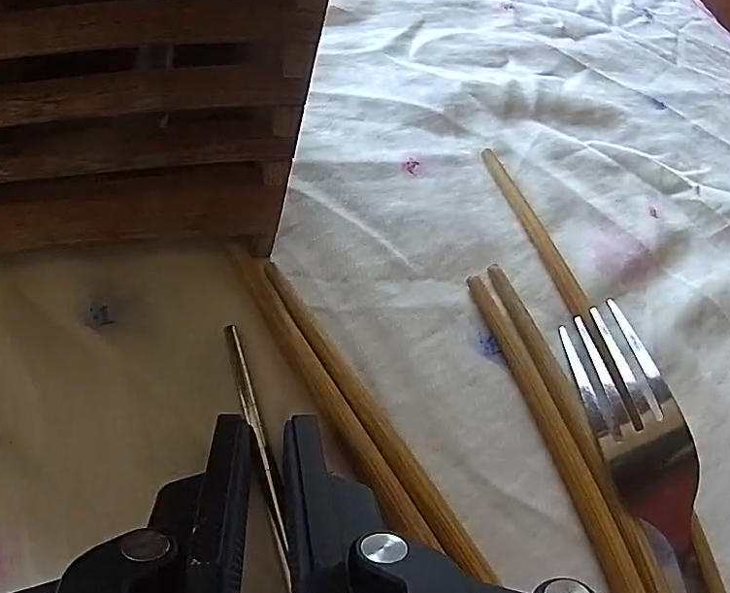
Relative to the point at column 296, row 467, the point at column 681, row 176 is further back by twelve centimetres.
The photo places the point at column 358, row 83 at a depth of twenty centimetres.
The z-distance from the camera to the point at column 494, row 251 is seventeen centimetres.
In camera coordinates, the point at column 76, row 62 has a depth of nine centimetres.
